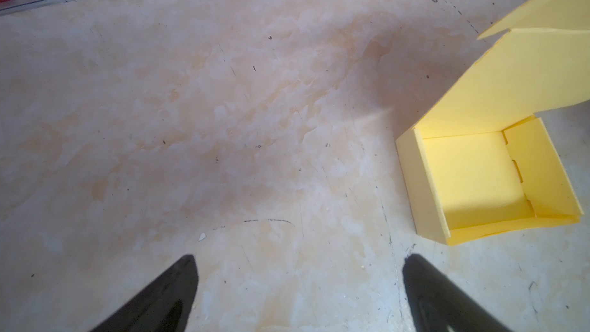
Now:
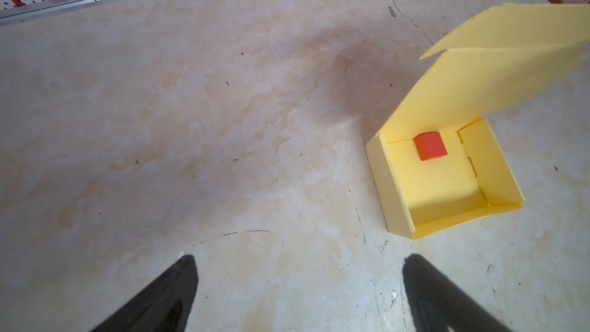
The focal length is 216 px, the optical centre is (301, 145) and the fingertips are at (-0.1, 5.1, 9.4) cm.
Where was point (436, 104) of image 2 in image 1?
[486, 96]
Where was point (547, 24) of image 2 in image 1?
out of view
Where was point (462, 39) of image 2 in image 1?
[530, 18]
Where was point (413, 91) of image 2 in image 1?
[463, 78]
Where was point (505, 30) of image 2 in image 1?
[584, 8]
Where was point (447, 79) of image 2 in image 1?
[505, 67]
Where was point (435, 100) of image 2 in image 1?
[485, 92]
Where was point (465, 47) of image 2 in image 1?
[532, 27]
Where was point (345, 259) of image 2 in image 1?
[368, 258]
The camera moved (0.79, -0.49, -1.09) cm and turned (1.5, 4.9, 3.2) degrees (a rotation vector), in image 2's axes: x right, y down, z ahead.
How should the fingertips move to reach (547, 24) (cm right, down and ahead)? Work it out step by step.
Match in image 1: out of view, so can't triangulate
Estimated depth ≈ 13.9 cm
Right of the camera ≈ 15.9 cm
Down from the camera ≈ -7.3 cm
From the fingertips = (right, down, depth) - fingertips = (15.9, -7.3, 13.9) - (-0.1, 5.1, 9.4) = (16.0, -12.4, 4.5) cm
Would closing now pinch that exact spot? no
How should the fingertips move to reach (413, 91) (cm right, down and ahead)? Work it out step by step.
Match in image 1: (463, 78)
Lens distortion: small
With the camera's turn undone = (463, 78) rotated by (-1.5, -4.9, -3.2) degrees = (431, 80)
Shift in x = 431 - 413 = 18 px
Pixels from centre = 431 - 301 = 130 px
Depth = (focal length · move right - pixels from centre · move ahead) / shift = (216 · 0.79 - 130 · (-1.09)) / 18 = (170.64 - (-141.7)) / 18 = 312.34 / 18 = 17.4 cm
Right of the camera ≈ 9.0 cm
Down from the camera ≈ -4.0 cm
From the fingertips = (right, down, depth) - fingertips = (9.0, -4.0, 17.4) - (-0.1, 5.1, 9.4) = (9.1, -9.1, 8.0) cm
Would closing now pinch that exact spot? no
